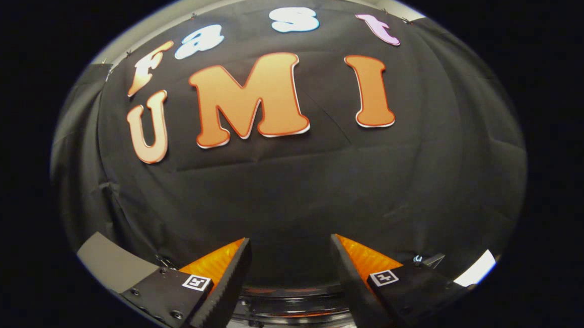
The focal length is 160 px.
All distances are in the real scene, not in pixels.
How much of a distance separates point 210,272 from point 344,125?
1.744ft

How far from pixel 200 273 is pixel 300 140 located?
476mm

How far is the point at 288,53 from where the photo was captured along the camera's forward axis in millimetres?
432

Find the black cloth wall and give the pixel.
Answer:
[289,188]

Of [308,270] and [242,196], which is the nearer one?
[242,196]

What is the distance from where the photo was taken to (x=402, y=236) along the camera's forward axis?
0.63 m

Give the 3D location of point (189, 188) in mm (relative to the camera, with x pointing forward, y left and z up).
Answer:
(532, 397, -104)

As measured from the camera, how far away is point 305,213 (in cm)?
56.5

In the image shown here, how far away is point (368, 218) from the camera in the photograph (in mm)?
586

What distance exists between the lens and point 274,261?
0.63 metres

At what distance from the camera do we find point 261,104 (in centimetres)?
47.3

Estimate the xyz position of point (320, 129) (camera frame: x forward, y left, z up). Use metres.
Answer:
(0.498, -0.092, 0.127)

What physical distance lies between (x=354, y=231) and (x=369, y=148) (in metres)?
0.40

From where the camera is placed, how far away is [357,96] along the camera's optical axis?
18.66 inches

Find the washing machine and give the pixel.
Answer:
(294, 309)

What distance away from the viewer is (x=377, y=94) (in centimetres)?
47.2

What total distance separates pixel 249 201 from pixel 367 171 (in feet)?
1.44

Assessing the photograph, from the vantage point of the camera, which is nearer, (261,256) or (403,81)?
(403,81)
